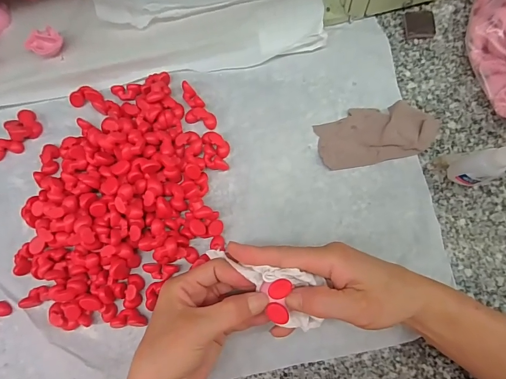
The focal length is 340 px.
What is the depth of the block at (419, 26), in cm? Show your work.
Endpoints: (403, 25), (435, 25)
Actual size: about 3.3 cm
Apparent size = 435 - 403 = 32 px
Depth = focal length * actual size / apparent size = 340 * 3.3 / 32 = 35.1 cm
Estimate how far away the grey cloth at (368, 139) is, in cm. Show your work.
Endpoints: (317, 145), (439, 122)
Actual size: about 12.0 cm
Apparent size = sqrt((439 - 317)^2 + (145 - 122)^2) = 124 px
Depth = focal length * actual size / apparent size = 340 * 12.0 / 124 = 32.9 cm
